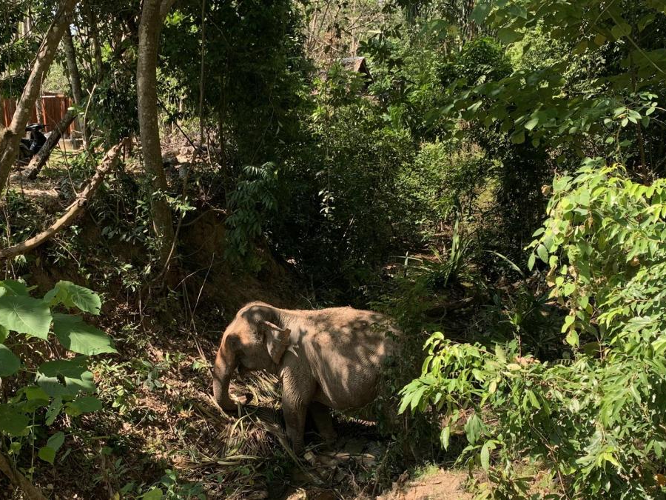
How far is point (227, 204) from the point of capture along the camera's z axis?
7.91 m

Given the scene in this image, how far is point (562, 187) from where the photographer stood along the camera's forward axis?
139 inches

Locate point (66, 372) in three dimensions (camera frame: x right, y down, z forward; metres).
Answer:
(-0.80, 0.36, 1.98)

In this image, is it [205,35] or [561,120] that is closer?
[561,120]

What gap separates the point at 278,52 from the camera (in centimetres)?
814

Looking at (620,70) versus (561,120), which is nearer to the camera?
(561,120)

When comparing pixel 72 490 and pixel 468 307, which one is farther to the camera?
pixel 468 307

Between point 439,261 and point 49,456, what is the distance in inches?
310

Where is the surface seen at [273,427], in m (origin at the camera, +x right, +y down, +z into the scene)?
(-0.62, 1.84, 7.00)

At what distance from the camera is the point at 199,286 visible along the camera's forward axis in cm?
830

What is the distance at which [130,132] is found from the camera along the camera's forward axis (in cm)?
796

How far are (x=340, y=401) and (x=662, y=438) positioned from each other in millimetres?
3737

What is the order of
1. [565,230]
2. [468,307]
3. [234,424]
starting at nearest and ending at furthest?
[565,230]
[234,424]
[468,307]

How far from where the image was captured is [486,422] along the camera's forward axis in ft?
14.4

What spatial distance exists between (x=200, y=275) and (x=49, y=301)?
21.2 ft

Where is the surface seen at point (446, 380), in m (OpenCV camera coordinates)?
(0.56, 0.64, 3.34)

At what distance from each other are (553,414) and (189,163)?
6.27 meters

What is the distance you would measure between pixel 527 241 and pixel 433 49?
709 centimetres

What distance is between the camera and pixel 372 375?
6418 millimetres

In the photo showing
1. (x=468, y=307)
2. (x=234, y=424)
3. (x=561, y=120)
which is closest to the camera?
(x=561, y=120)

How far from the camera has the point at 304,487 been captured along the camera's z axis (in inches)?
250

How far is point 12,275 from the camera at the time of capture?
6088mm

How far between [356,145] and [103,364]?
5236 mm
